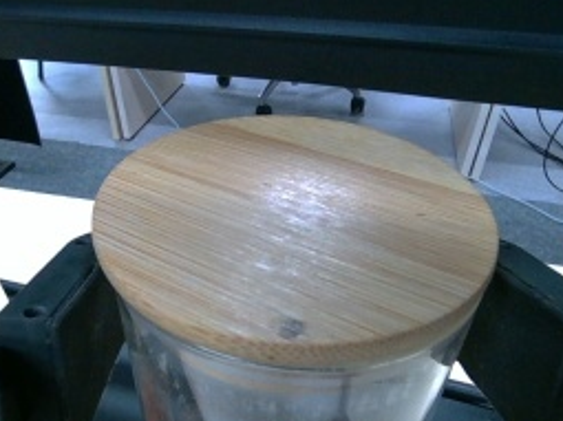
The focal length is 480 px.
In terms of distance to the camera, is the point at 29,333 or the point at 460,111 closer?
the point at 29,333

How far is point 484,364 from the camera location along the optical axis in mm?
87

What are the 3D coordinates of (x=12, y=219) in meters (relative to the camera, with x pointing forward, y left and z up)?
(0.362, 0.213, -0.007)

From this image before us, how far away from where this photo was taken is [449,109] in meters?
1.992

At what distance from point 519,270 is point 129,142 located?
1.752m

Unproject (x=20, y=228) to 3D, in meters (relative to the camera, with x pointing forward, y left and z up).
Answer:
(0.354, 0.201, -0.014)

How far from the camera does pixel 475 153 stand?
1548 mm

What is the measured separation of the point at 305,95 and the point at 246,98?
253mm

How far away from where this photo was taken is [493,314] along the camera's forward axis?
84 mm

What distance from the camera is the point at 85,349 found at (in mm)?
72

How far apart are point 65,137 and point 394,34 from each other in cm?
180.4

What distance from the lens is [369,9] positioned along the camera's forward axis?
14.2 cm

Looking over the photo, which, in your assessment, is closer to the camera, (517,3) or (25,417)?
(25,417)

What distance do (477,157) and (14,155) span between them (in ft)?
5.081

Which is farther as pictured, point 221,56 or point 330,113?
point 330,113

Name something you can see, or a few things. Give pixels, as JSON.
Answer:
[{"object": "wooden lid", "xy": [294, 228]}]

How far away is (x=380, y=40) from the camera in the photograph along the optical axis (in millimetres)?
144

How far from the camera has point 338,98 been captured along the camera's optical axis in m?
2.057
